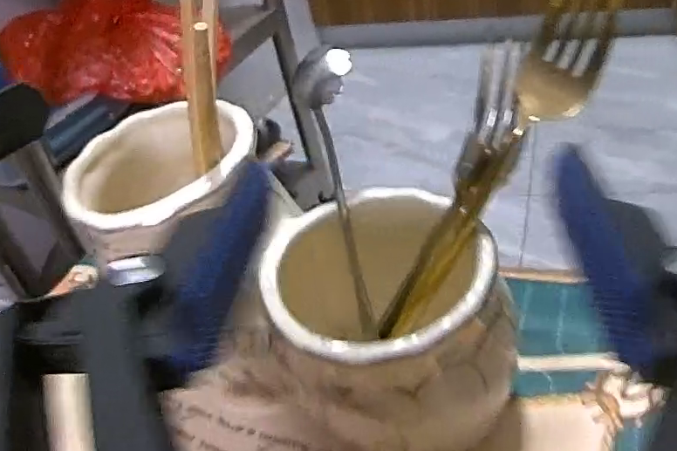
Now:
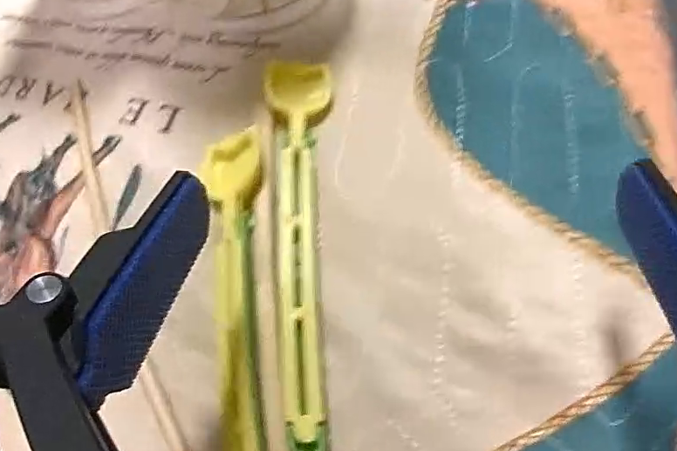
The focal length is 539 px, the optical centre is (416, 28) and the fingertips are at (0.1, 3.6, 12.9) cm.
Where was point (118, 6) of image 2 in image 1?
[263, 409]
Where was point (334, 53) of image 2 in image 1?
out of view
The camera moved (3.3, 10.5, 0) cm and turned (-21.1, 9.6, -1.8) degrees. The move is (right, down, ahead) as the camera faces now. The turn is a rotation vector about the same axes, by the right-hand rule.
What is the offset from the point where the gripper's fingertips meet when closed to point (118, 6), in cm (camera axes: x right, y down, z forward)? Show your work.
Match in image 1: (263, 409)
Lens distortion: too large to triangulate
Depth ≈ 22.9 cm
Right of the camera ≈ -14.3 cm
Down from the camera ≈ -1.0 cm
From the fingertips = (right, down, depth) - fingertips = (-14.3, -1.0, 22.9) - (0.1, 3.6, 12.9) = (-14.4, -4.6, 10.0) cm
Between the fingers? no
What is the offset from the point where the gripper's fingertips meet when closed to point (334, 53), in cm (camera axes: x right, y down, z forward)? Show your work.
Match in image 1: out of view, so can't triangulate
Depth ≈ 21.0 cm
Right of the camera = (x - centre x) · depth / focal length = (334 - 416) · 21.0 / 539 = -3.2 cm
Down from the camera = (y - centre y) · depth / focal length = (53 - 28) · 21.0 / 539 = 1.0 cm
From the fingertips = (right, down, depth) - fingertips = (-3.2, 1.0, 21.0) - (0.1, 3.6, 12.9) = (-3.3, -2.6, 8.1) cm
Between the fingers? no
